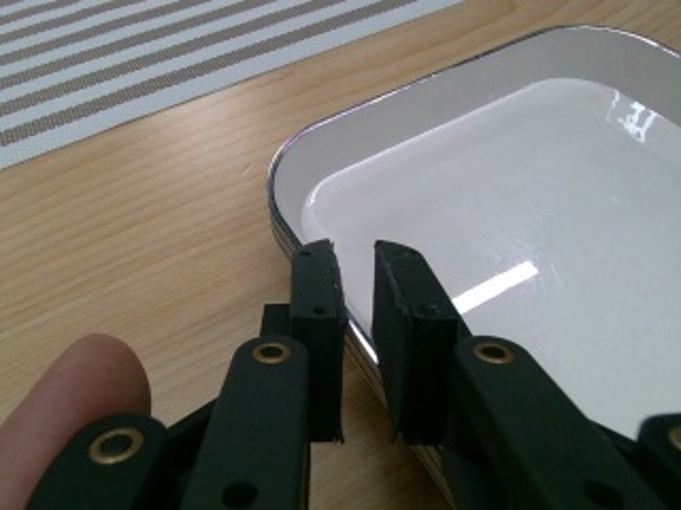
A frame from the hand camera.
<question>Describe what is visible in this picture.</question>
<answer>A black gripper is held near the edge of a shiny white tray on a wooden surface, with a striped mat at the top left and a fingertip at the lower left.</answer>
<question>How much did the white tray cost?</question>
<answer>I can't tell the tray's price from the photo.</answer>
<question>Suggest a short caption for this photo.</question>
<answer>Black gripper beside a white tray</answer>
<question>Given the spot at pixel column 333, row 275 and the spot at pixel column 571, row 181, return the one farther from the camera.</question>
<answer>the spot at pixel column 571, row 181</answer>
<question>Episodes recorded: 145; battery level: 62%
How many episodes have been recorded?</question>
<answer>145 episodes have been recorded.</answer>
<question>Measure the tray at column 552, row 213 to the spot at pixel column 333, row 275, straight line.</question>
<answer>4.2 inches</answer>
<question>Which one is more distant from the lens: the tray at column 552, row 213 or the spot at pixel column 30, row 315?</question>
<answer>the tray at column 552, row 213</answer>
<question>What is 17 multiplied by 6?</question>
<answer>102</answer>
